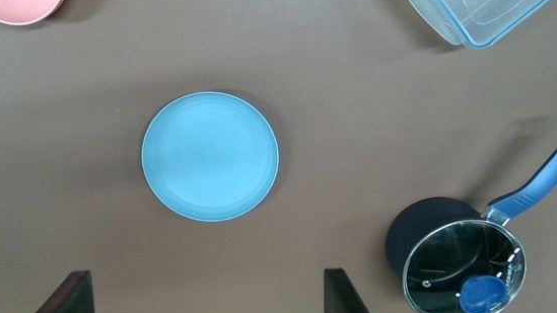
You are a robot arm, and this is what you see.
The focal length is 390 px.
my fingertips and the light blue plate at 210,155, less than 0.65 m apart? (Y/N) Y
